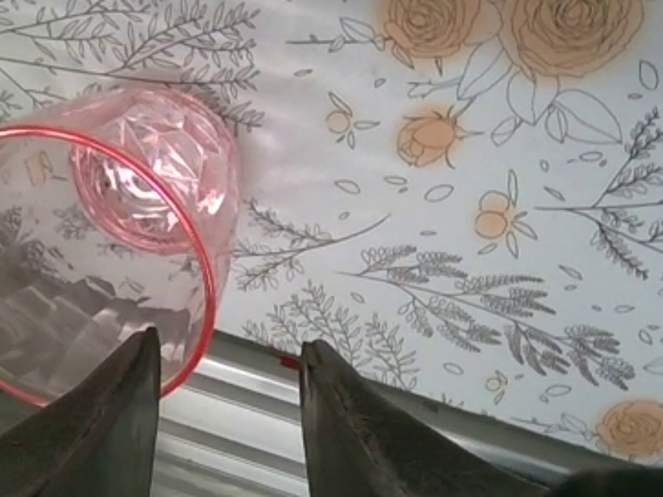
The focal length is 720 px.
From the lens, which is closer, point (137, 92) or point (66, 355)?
point (66, 355)

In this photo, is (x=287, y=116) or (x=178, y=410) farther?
(x=178, y=410)

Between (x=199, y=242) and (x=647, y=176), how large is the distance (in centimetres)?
15.5

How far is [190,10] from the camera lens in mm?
233

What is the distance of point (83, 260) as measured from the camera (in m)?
0.278

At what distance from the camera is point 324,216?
0.857 ft

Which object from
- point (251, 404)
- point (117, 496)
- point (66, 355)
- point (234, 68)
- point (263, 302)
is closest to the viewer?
point (117, 496)

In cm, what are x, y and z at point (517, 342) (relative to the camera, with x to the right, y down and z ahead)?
(6.8, 3.5, 27.7)

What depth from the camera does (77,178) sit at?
0.259 meters

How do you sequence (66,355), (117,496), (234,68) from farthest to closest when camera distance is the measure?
(234,68)
(66,355)
(117,496)

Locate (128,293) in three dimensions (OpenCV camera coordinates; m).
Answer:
(-0.082, 0.018, 0.281)

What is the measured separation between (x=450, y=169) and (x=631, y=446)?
5.35 inches

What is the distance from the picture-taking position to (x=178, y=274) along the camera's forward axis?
0.276 metres

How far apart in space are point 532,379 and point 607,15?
0.133 meters

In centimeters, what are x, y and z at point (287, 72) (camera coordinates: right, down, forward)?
(-1.5, -5.8, 24.0)

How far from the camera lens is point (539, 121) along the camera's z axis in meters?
0.241

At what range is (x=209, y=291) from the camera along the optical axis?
176 millimetres

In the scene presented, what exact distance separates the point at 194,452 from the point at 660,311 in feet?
0.641

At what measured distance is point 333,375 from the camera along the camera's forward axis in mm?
118

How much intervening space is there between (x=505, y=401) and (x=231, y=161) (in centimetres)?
14.2

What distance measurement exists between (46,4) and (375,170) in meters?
0.126

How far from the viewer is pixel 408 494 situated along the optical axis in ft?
0.233
